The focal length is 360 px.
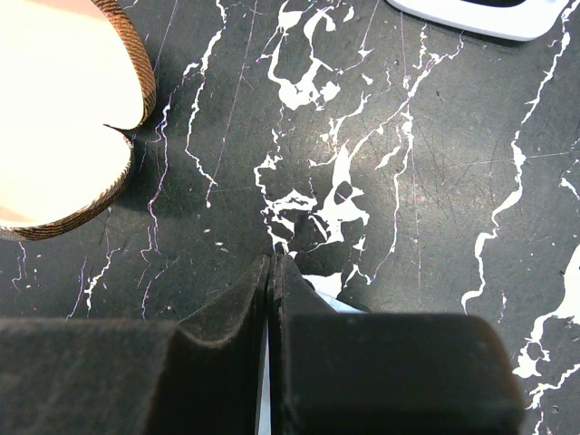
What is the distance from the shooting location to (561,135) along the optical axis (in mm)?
134

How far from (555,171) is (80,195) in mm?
176

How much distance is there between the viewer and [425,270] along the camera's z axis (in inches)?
5.72

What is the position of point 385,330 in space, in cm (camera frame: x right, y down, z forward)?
(0.9, 1.0, 3.4)

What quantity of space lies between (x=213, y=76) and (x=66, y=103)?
0.06 metres

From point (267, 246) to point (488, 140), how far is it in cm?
9.8

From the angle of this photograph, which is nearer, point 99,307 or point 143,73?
point 143,73

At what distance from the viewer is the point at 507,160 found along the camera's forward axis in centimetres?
13.7

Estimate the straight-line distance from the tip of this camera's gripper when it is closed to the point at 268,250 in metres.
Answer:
0.006

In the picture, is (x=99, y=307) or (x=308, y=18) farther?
(x=99, y=307)

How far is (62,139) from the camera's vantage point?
0.14 m

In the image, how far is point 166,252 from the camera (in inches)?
6.33

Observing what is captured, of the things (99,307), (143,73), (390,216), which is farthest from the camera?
(99,307)

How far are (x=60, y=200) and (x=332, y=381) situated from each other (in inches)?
4.87

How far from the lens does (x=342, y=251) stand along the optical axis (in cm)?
15.0

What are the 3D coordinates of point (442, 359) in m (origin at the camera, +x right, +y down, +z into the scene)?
(0.014, 0.012, 0.032)

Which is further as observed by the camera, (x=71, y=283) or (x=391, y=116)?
(x=71, y=283)

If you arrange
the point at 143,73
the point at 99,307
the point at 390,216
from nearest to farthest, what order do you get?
1. the point at 143,73
2. the point at 390,216
3. the point at 99,307

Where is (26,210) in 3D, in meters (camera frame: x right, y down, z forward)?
(-0.087, -0.003, 0.116)

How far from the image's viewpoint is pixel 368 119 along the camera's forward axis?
0.471 feet

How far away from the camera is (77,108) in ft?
0.49

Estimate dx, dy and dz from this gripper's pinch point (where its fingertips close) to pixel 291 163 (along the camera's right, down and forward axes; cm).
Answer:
(0.8, -4.1, 0.0)

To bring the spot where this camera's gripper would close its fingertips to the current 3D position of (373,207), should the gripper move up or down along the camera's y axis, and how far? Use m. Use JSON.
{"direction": "up", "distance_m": 0.022}

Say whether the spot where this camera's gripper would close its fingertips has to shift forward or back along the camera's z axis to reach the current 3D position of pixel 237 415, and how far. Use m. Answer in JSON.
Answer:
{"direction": "back", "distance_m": 0.079}

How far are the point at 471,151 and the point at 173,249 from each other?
0.13 metres

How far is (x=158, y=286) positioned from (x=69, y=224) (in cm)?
5.4

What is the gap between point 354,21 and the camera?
0.463 feet
